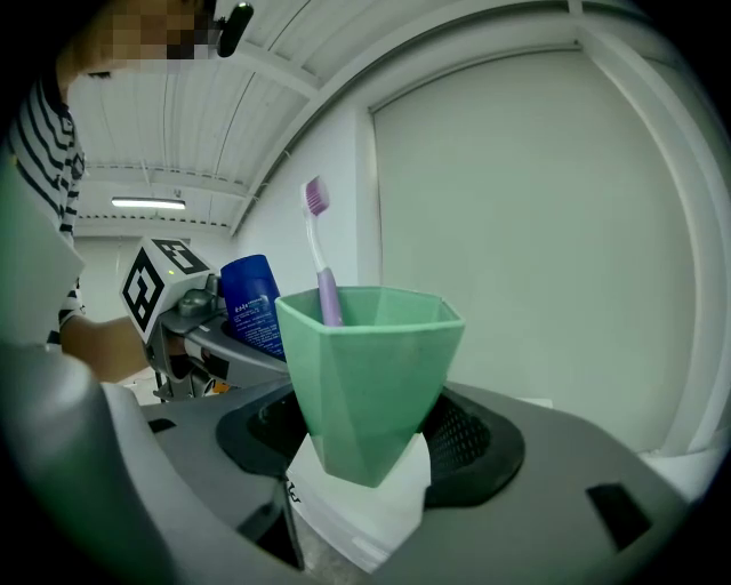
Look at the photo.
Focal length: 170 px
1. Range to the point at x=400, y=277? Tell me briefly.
Roughly 840 millimeters from the viewpoint.
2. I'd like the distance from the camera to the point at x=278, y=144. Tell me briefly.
That's 1304 millimeters.
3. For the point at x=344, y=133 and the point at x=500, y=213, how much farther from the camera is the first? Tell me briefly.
The point at x=344, y=133 sits 368 millimeters further back.
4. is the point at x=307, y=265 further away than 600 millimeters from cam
Yep.
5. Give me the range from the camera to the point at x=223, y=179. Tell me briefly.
I'd estimate 1818 millimeters.
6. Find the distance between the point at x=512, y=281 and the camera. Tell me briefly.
The camera is 526 millimeters from the point at x=512, y=281.
